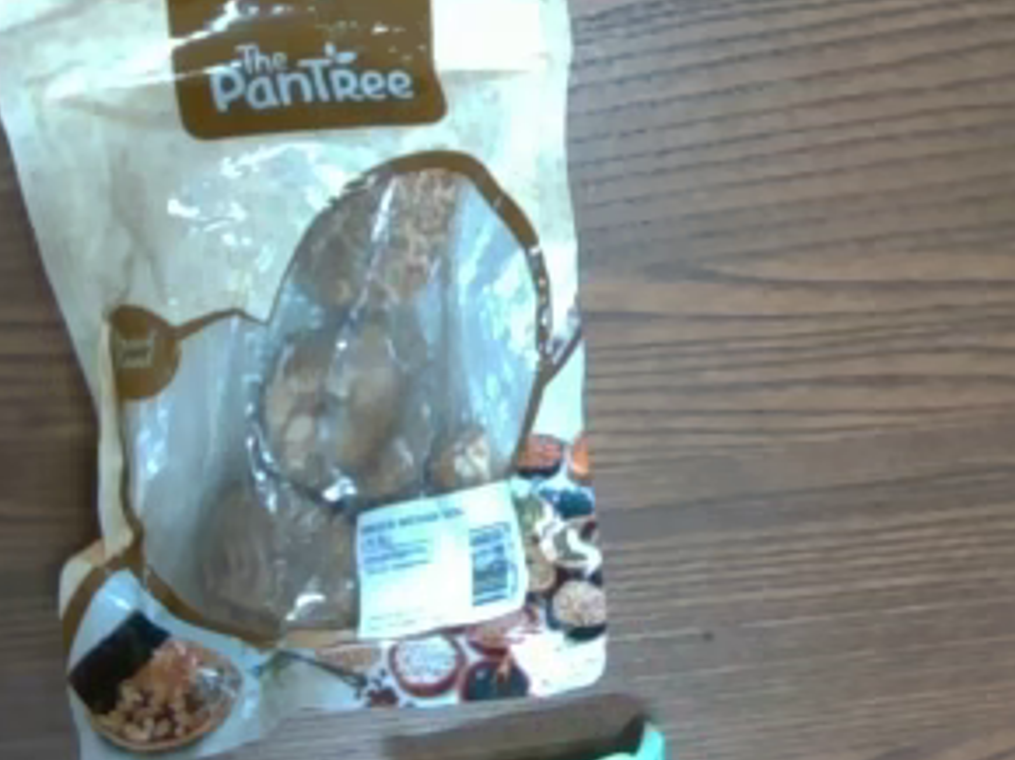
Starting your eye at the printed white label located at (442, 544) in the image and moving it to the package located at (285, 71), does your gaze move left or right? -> Left
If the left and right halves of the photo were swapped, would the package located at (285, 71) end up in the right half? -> Yes
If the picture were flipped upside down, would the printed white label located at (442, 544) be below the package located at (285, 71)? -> No
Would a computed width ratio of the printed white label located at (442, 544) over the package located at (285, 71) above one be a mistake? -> Yes
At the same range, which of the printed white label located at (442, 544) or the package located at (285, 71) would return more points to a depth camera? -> The package
